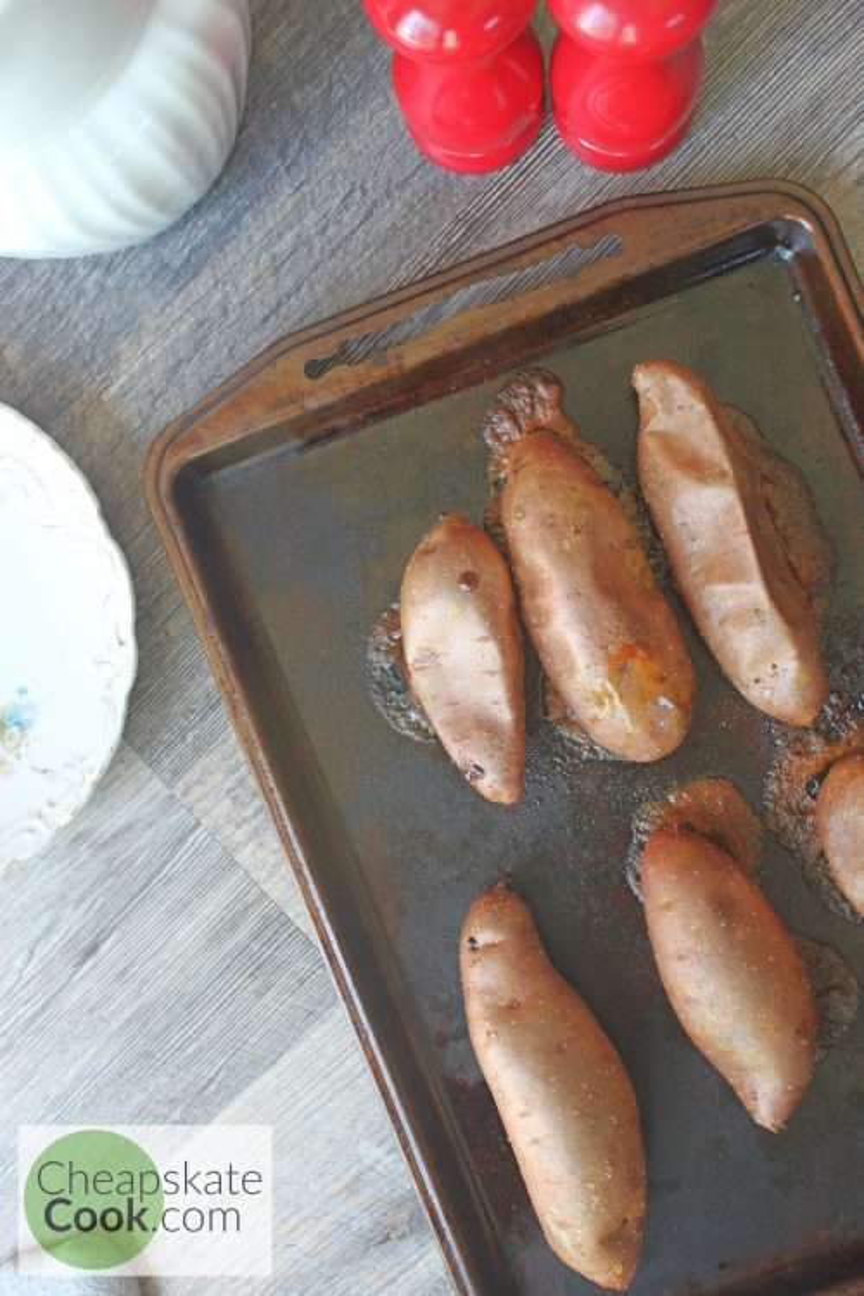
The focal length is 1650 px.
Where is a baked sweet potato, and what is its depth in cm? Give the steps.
Position in the image: (586, 581)
Opposite edges: (510, 384), (655, 757)
Size in the image = √((655 - 510)² + (757 - 384)²) = 400 px
True size ≈ 16.5 cm
Depth = focal length · true size / size in the image = 1650 · 16.5 / 400 = 68.1 cm
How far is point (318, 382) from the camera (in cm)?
69.8
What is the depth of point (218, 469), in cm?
71.1
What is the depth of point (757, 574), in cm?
66.5
